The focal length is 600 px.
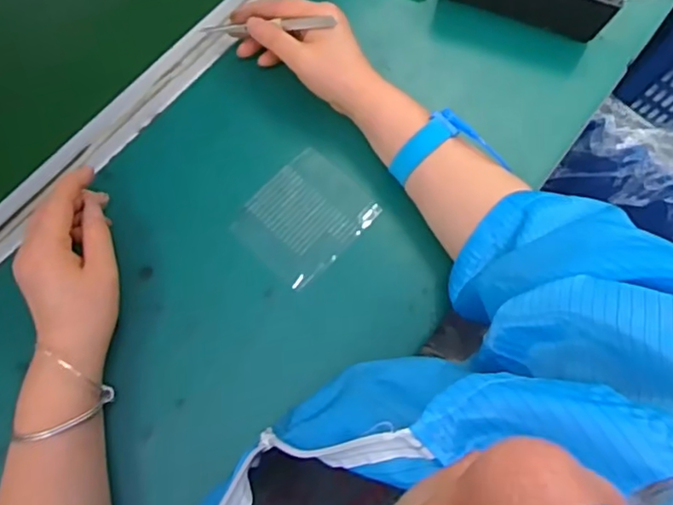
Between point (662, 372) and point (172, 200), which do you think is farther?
point (172, 200)

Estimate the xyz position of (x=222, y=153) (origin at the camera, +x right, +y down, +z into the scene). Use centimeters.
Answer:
(-9.8, -8.6, 52.0)

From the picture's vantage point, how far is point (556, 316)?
11.43 inches

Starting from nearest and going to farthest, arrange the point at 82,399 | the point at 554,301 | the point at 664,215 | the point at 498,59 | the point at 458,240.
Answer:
1. the point at 554,301
2. the point at 82,399
3. the point at 458,240
4. the point at 498,59
5. the point at 664,215

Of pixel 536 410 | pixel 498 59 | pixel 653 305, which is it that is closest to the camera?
pixel 536 410

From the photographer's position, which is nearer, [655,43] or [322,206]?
[322,206]

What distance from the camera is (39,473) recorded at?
1.247ft

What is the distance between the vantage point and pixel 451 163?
1.597 feet

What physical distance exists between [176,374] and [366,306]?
0.528 feet

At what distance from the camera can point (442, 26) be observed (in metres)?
0.584

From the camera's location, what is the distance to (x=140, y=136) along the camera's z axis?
513 mm

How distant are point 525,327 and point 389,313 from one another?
0.651ft

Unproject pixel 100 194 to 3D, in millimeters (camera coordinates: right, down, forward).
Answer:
(-186, -45, 473)

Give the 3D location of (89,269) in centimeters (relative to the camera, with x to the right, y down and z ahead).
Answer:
(-17.2, 1.2, 41.8)

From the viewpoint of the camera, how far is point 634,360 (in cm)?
24.9

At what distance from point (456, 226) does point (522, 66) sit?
20.6 centimetres

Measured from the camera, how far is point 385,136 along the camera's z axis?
1.631 feet

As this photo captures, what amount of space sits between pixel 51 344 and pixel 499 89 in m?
0.444

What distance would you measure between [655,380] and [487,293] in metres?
0.162

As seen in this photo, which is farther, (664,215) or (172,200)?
(664,215)

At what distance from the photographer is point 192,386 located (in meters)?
0.464

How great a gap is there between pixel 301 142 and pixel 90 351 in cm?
24.6

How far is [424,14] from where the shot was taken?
1.914 ft
